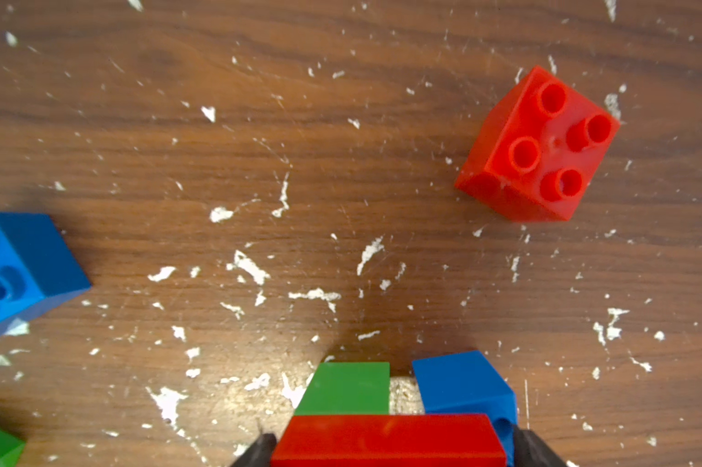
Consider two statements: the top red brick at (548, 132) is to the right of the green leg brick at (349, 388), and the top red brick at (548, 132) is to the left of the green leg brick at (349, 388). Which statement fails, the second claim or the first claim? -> the second claim
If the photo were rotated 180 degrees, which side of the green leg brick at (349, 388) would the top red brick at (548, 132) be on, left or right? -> left
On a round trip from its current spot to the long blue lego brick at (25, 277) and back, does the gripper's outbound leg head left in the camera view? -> yes
